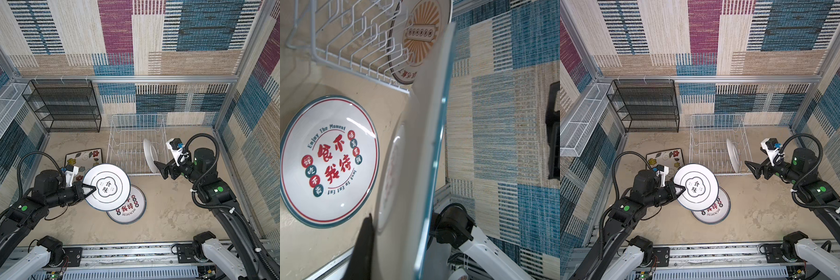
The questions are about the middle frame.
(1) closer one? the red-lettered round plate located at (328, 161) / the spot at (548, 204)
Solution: the red-lettered round plate located at (328, 161)
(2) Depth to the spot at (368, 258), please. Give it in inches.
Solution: 2.6 in
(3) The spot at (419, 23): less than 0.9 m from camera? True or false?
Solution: true
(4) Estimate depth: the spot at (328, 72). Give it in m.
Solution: 0.276 m
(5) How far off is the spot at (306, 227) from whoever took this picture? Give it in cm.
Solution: 25.0 cm
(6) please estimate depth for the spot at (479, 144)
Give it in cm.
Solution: 80.0 cm
